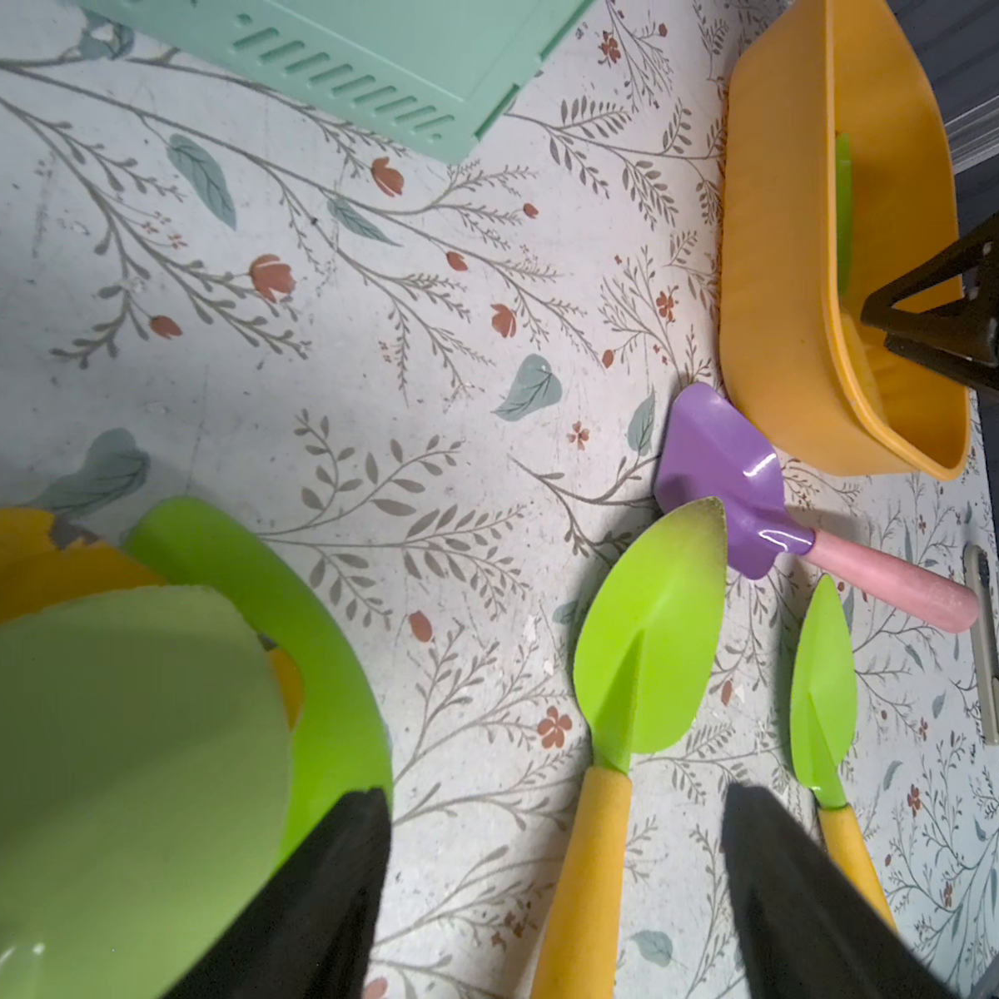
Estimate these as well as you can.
[request] Which wording, closer to or farther from, turns 'the yellow handle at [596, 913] is ___ the lens than the purple shovel' into a correct statement?
[reply] Closer to.
[request] If you rotated this photo by 180 degrees, would the yellow handle be the lower of the two, compared with the purple shovel?
[reply] No.
[request] Rebuilding this photo as paper cutout layers, should the yellow handle be placed behind the purple shovel?
[reply] No.
[request] If the picture were mirrored top-to-bottom, would the yellow handle then sit nearer the bottom edge than the purple shovel?
[reply] No.
[request] Suppose the photo fades out column by column, beginning on the left. Is the purple shovel gone before the middle of the picture?
[reply] No.
